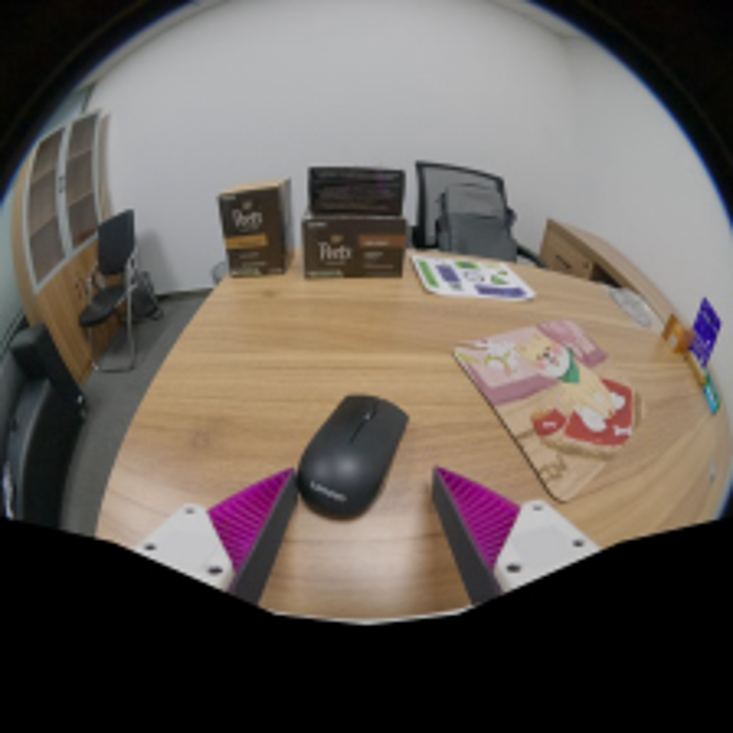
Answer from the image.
width across the black mouse: 0.054 m
distance camera to the black mouse: 0.175 m
